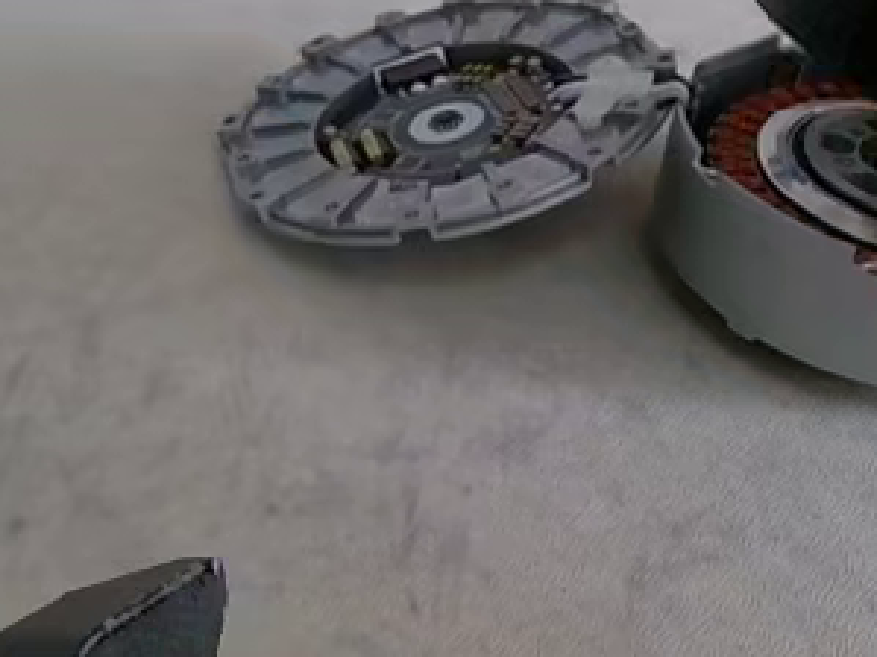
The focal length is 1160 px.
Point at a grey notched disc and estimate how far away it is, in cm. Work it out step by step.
Location: (444, 121)
Opposite edges: (231, 182), (670, 54)
Apparent size = √((670 - 231)² + (182 - 54)²) = 457 px
Physical size ≈ 9.0 cm
Depth = focal length × physical size / apparent size = 1160 × 9.0 / 457 = 22.8 cm
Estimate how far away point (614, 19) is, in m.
0.243
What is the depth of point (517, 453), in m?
0.183
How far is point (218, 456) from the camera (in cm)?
17.6
